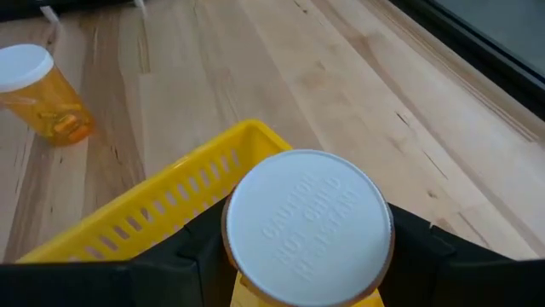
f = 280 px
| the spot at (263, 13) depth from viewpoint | 13.6 inches |
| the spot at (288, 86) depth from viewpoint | 10.3 inches |
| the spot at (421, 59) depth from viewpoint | 11.1 inches |
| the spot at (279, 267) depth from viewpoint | 2.5 inches |
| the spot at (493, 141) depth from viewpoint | 8.6 inches |
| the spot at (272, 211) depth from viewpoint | 2.7 inches |
